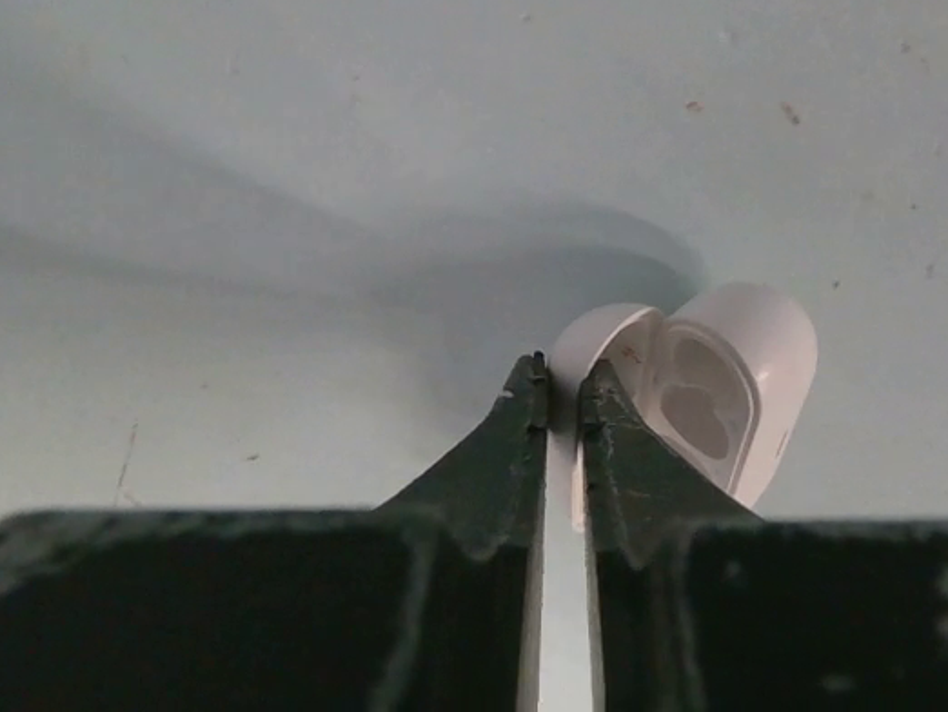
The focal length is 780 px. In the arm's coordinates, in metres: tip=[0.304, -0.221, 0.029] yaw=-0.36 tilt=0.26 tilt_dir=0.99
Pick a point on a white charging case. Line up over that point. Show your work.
White charging case: at (716, 365)
Spot straight below the gripper: (566, 319)
Offset right in the image ≈ 0.025 m
Offset up in the image ≈ 0.010 m, ignoring height (the point only appears below the landing spot because of the viewpoint)
Image right, in the arm's axes = (cos(yaw), sin(yaw)) = (cos(-0.36), sin(-0.36)) = (0.936, -0.352)
Image up, in the arm's axes = (-sin(yaw), cos(yaw)) = (0.352, 0.936)
Move = offset right × image right + offset up × image up = 0.025 × (0.936, -0.352) + 0.010 × (0.352, 0.936) = (0.027, 0.001) m
New position = tip + move = (0.304, -0.221) + (0.027, 0.001) = (0.331, -0.220) m
Length of the move = √(0.027² + 0.001²) = 0.027 m
Already lined up (within 0.02 m)? 0.027 ≥ 0.02, so no
